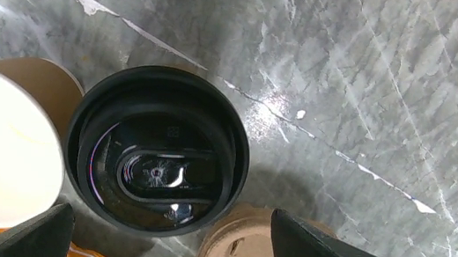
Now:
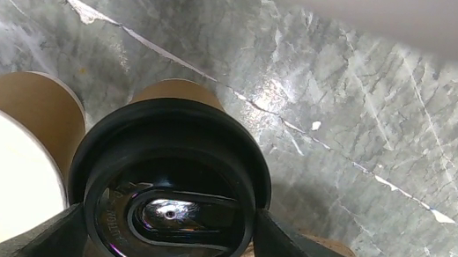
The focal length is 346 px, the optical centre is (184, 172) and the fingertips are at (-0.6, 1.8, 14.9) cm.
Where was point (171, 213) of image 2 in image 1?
[157, 172]
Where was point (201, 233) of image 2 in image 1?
[185, 190]
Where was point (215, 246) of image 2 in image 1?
[198, 200]
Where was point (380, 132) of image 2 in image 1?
[362, 122]
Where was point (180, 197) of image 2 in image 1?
[164, 153]
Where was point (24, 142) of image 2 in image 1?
[27, 112]
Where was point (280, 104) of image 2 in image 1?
[266, 93]
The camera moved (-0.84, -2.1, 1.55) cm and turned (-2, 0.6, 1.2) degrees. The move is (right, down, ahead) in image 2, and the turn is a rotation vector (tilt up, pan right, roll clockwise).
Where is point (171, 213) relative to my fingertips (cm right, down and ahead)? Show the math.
In image 1: (157, 172)
Lens distortion: small
With the camera's turn undone = (157, 172) rotated by (2, -0.6, -1.2) degrees = (153, 161)
Parallax in y = 161 − 213 = -52 px
Pixels from centre = 161 − 172 = -11 px
Depth = (focal length × move down − pixels from centre × move ahead) ÷ parallax = (346 × (-2.1) − (-11) × 1.55) ÷ (-52) = (-726.6 − (-17.05)) ÷ (-52) = -709.55 ÷ (-52) = 13.6 cm
Right of the camera = (x − centre x) × depth ÷ focal length = (171 − 184) × 13.6 ÷ 346 = -0.5 cm
Down from the camera = (y − centre y) × depth ÷ focal length = (213 − 172) × 13.6 ÷ 346 = 1.6 cm
From the fingertips = (right, down, depth) − fingertips = (-0.5, 1.6, 13.6) − (-0.6, 1.8, 14.9) = (0.1, -0.2, -1.3) cm
Would the fingertips close on that exact spot? maybe
